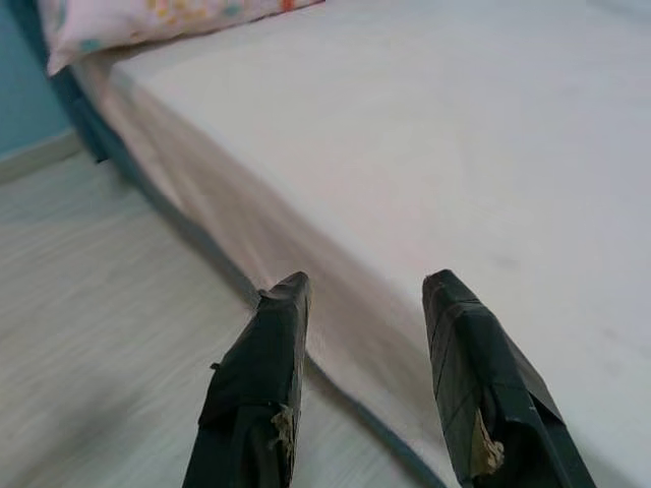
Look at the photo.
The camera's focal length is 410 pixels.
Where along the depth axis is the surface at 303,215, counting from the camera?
About 17.7 inches

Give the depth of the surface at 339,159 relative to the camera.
About 19.7 inches

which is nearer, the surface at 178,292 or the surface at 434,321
The surface at 434,321

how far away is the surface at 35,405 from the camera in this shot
About 31.2 inches

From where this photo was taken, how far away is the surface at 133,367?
About 32.0 inches

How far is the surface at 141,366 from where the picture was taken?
About 32.0 inches

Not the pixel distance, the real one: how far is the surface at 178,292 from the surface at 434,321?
About 34.0 inches

